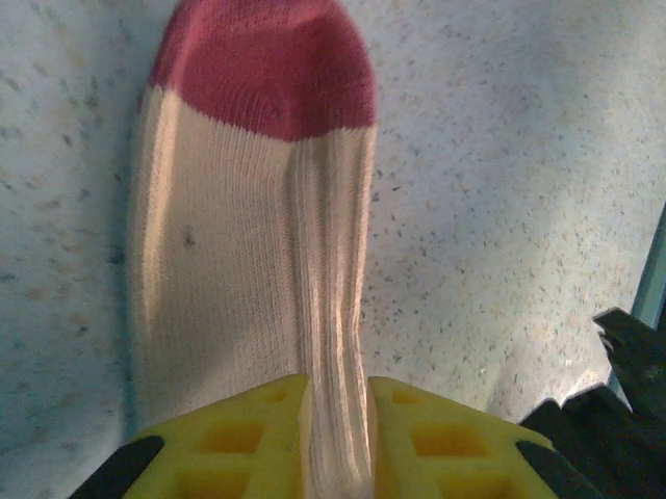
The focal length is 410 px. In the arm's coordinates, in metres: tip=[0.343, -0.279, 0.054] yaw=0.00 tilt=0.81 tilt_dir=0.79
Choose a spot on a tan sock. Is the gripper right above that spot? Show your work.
Tan sock: pixel (239, 239)
Where the gripper would land: (260, 365)
Offset right in the image ≈ -0.008 m
Offset up in the image ≈ 0.039 m
Image right, in the arm's axes = (cos(yaw), sin(yaw)) = (cos(0.00), sin(0.00)) = (1.000, 0.000)
Image up, in the arm's axes = (-sin(yaw), cos(yaw)) = (0.000, 1.000)
Move = offset right × image right + offset up × image up = -0.008 × (1.000, 0.000) + 0.039 × (0.000, 1.000) = (-0.008, 0.039) m
Goal = tip + move = (0.343, -0.279) + (-0.008, 0.039) = (0.335, -0.240) m
Length of the move = √((-0.008)² + 0.039²) = 0.040 m
Lined up (within 0.02 m)? 0.040 ≥ 0.02, so no
